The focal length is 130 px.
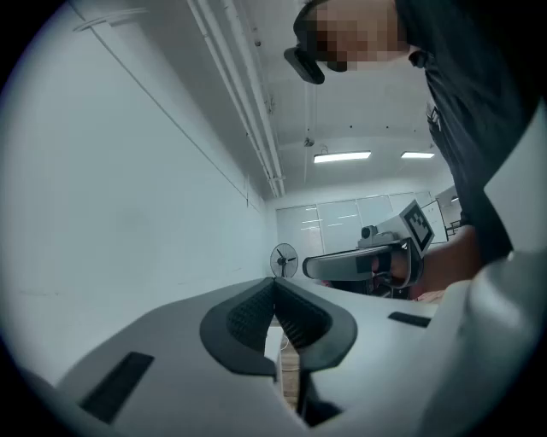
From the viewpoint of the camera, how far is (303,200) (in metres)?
3.180

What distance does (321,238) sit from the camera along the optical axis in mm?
2933

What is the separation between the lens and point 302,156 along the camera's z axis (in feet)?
8.766

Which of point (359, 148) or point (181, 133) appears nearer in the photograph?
point (181, 133)

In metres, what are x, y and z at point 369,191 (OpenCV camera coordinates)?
(2.464, -0.705, 2.924)

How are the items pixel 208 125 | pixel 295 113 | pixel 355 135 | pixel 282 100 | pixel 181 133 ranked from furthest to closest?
pixel 355 135
pixel 295 113
pixel 282 100
pixel 208 125
pixel 181 133

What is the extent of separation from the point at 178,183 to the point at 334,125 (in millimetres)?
2562

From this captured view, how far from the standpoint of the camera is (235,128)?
71.15 inches

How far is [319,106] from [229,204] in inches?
80.43

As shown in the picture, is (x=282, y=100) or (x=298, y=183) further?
(x=298, y=183)

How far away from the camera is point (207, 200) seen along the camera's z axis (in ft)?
3.548

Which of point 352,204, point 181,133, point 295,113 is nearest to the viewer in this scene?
point 181,133

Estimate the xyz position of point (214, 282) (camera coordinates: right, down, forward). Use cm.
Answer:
(-53.2, 56.7, 99.8)

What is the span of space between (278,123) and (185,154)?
5.694ft

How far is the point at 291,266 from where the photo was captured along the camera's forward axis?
2.576m

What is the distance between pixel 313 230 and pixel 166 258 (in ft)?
9.405

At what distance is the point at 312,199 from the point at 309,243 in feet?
3.621

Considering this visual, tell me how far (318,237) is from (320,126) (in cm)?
234.5

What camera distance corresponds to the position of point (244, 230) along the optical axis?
1.856m

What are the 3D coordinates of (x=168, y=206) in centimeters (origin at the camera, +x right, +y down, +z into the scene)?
(-66.3, -7.6, 66.4)

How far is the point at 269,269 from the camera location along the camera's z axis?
9.001 ft

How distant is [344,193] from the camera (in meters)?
3.044

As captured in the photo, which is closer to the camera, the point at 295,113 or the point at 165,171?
the point at 165,171
